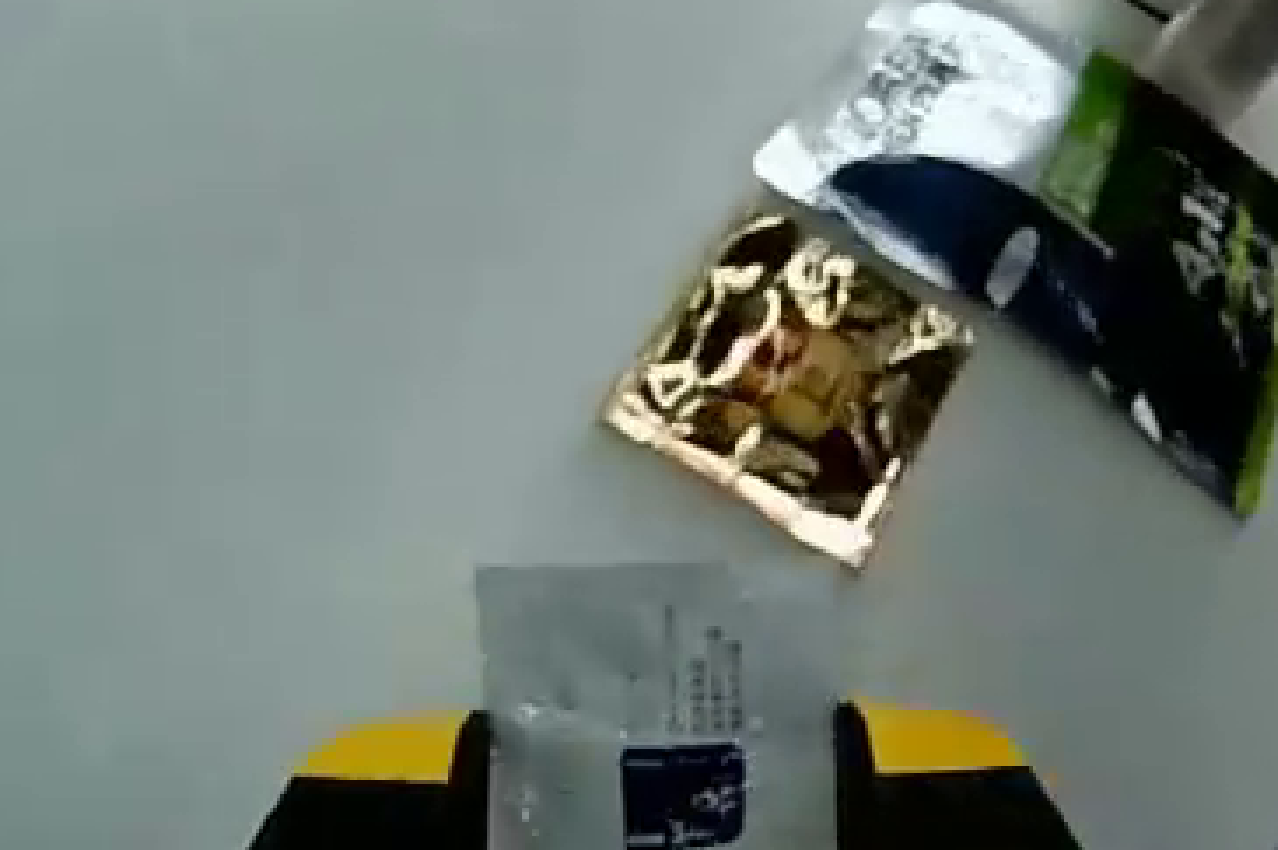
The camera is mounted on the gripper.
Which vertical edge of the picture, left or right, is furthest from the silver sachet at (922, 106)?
left
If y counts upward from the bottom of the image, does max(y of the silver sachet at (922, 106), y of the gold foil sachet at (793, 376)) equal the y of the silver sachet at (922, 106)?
yes
